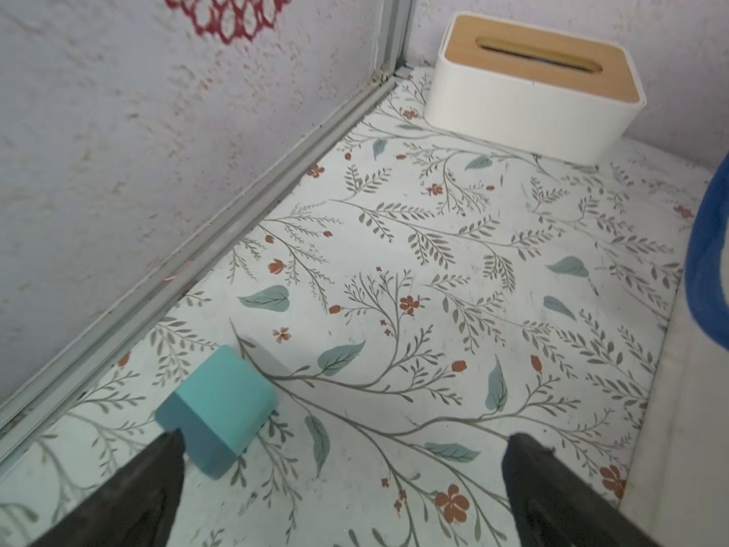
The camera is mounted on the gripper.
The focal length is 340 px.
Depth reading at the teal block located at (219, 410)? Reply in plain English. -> Looks like 163 mm.
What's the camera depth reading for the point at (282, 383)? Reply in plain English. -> The point at (282, 383) sits about 200 mm away.
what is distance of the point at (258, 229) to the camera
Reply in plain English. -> 260 mm or so.
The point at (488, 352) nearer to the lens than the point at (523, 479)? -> no
